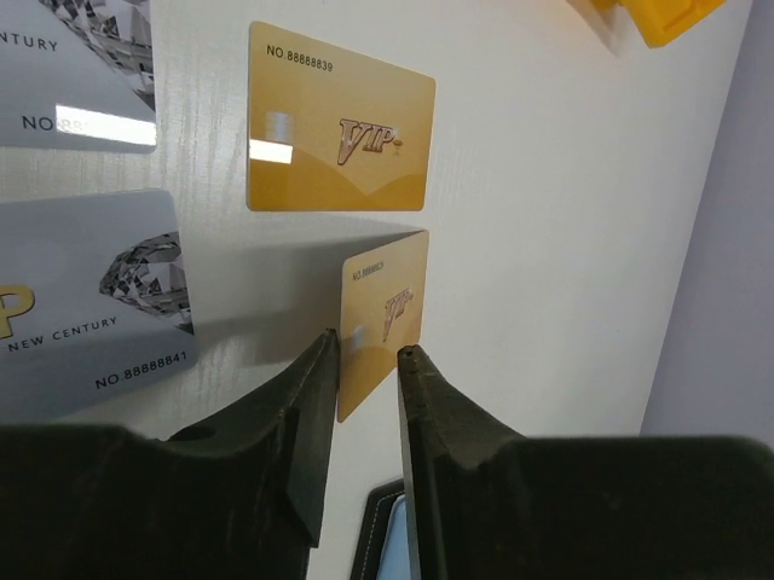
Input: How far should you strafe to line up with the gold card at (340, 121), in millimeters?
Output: 11 millimeters left.
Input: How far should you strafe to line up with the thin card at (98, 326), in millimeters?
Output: 69 millimeters left.
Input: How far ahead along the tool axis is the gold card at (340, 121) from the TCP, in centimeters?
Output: Around 7 centimeters.
